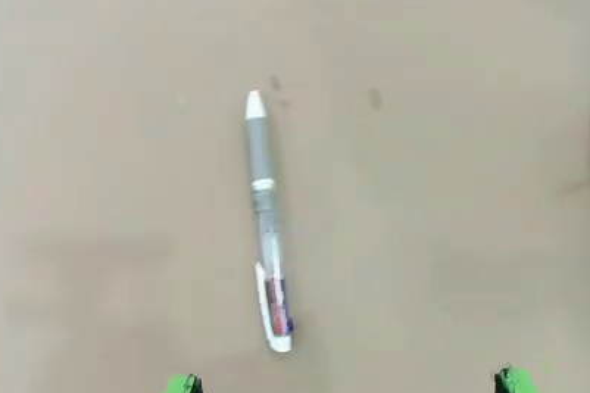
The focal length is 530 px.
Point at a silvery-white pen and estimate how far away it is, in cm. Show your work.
Pixel: (268, 270)
Opposite edges: (248, 95), (280, 350)
Span in the image = sqrt((280 - 248)^2 + (350 - 95)^2) = 257 px
Real span ≈ 14.0 cm
Distance = focal length * real span / span in the image = 530 * 14.0 / 257 = 28.9 cm
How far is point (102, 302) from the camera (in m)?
0.269
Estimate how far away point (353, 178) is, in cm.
30.0
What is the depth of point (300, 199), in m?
0.293
